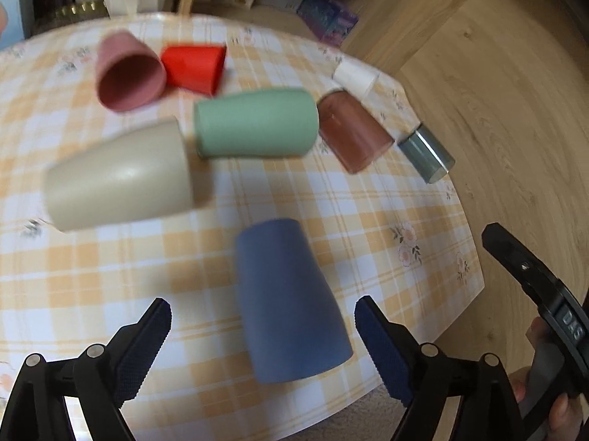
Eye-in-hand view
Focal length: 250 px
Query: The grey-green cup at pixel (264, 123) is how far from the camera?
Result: 19.9 centimeters
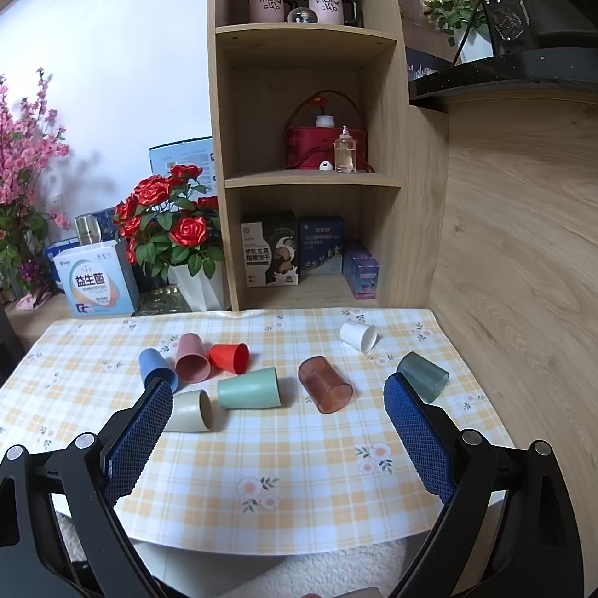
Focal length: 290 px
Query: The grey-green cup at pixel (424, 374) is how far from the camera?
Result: 46.6 centimeters
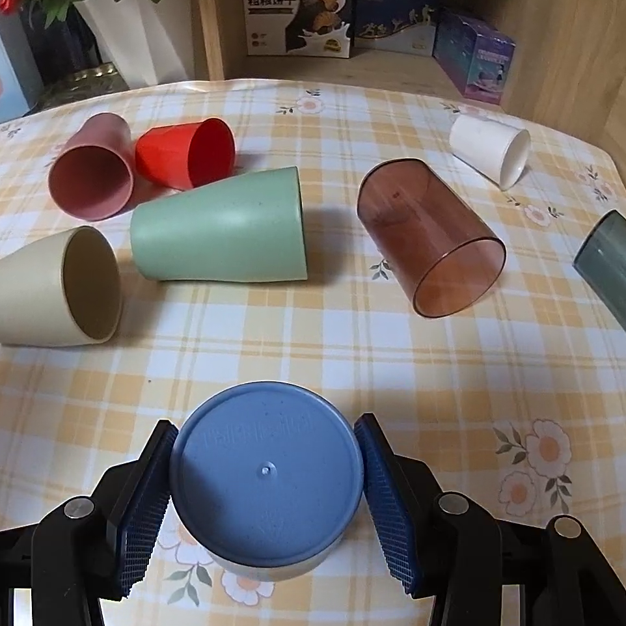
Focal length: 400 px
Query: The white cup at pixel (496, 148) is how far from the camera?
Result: 28.9 centimeters
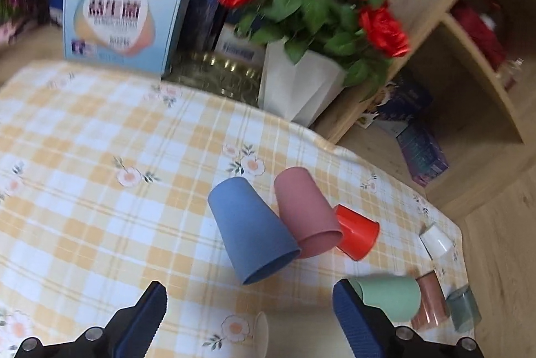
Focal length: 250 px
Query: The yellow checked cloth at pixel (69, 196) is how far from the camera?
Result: 24.5 centimeters
